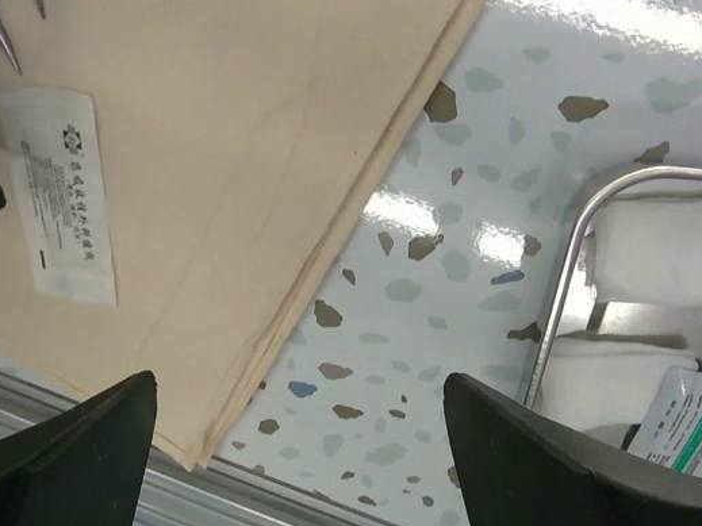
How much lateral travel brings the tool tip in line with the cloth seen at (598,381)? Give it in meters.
right by 0.156 meters
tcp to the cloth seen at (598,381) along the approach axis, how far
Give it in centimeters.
7.2 centimeters
